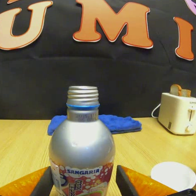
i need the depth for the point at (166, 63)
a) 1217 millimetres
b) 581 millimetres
b
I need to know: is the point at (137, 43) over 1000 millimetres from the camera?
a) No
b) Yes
a
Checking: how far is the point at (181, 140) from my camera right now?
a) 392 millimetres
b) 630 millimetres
a
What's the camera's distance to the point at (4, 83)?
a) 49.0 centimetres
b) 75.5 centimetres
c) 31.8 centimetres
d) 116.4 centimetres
a
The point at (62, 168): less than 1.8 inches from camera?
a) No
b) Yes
a
